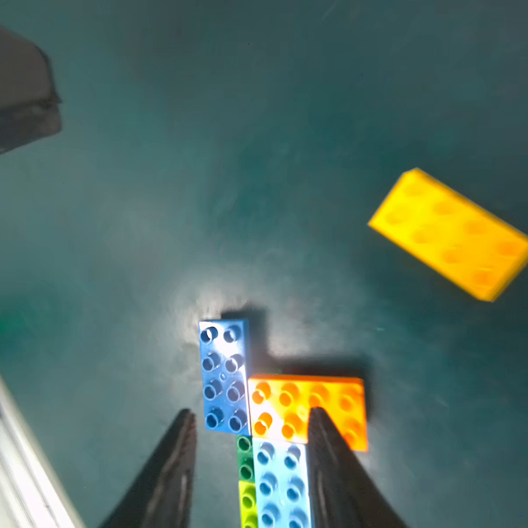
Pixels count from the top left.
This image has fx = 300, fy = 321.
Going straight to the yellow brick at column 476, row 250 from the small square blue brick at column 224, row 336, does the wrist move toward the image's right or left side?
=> right
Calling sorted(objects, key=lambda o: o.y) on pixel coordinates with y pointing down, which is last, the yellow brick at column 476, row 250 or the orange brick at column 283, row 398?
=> the orange brick
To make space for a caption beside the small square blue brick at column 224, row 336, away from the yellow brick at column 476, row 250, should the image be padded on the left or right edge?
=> left
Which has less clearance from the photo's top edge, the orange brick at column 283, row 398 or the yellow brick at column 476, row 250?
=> the yellow brick
